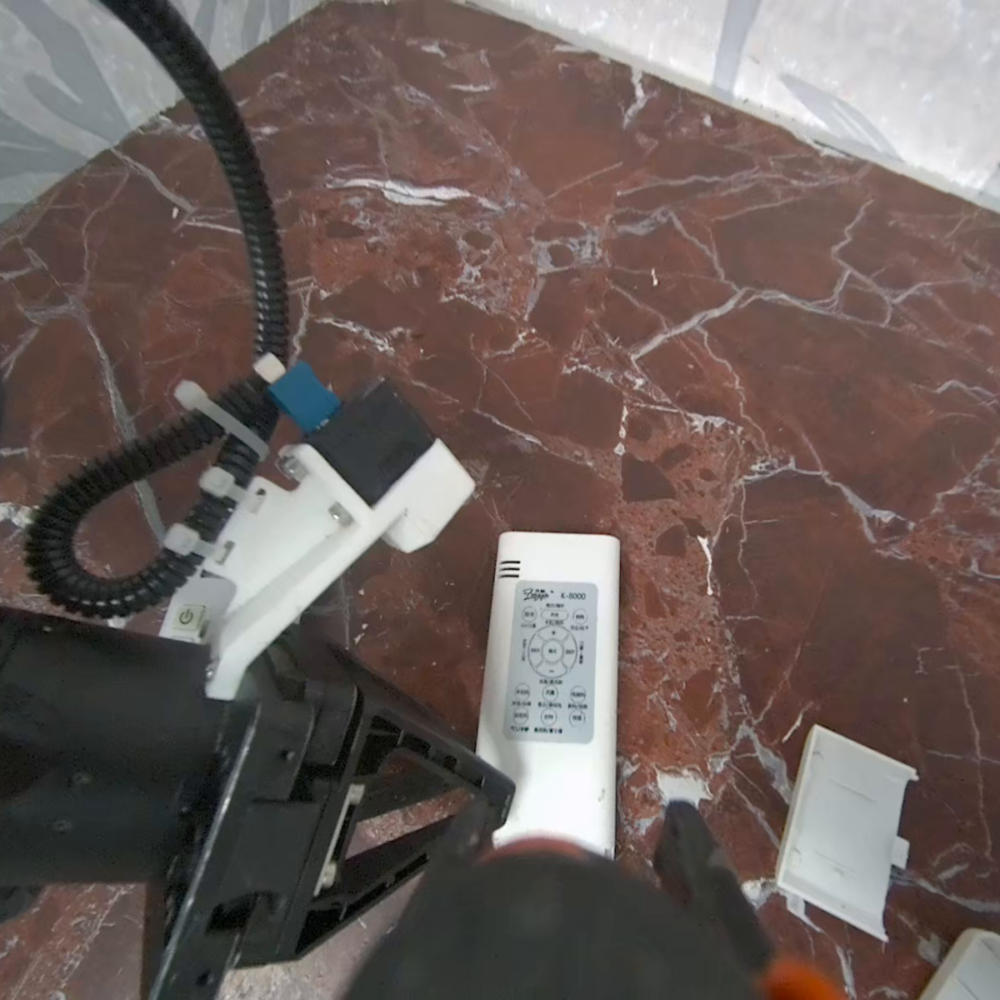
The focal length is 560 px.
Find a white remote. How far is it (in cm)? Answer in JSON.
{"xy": [548, 706], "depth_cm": 22.4}
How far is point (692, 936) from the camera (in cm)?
6.6
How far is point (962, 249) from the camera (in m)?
0.33
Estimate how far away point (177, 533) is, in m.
0.15
